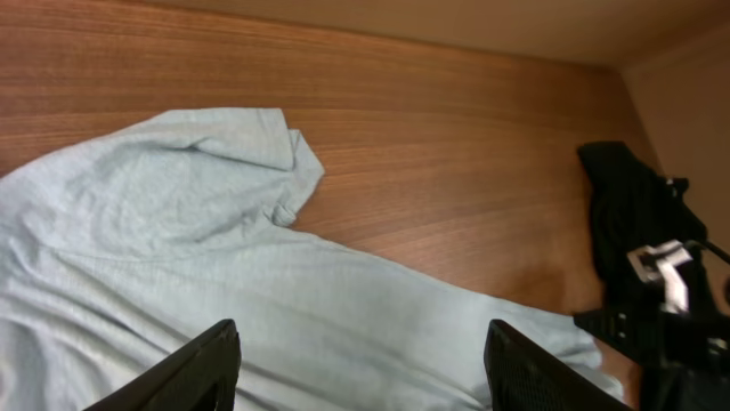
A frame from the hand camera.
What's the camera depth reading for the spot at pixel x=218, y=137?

30cm

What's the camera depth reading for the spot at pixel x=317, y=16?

37cm

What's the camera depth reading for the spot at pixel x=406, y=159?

40cm

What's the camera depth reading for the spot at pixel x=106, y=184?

25cm

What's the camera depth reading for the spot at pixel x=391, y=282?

35cm

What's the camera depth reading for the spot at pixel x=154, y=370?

7cm

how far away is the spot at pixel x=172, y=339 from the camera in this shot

25cm

